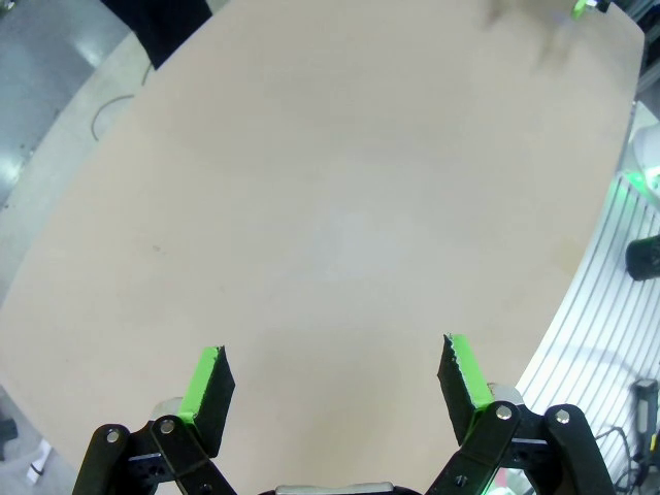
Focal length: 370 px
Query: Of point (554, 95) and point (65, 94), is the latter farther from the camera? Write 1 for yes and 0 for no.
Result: 1
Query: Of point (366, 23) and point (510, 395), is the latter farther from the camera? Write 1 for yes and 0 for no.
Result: 0
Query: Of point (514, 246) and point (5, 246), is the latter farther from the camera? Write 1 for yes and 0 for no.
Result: 1
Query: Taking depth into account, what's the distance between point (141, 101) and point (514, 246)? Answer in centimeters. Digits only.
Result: 50.5
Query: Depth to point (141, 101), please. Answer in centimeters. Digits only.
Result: 42.4
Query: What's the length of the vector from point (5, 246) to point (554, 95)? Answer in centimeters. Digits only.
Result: 203.7
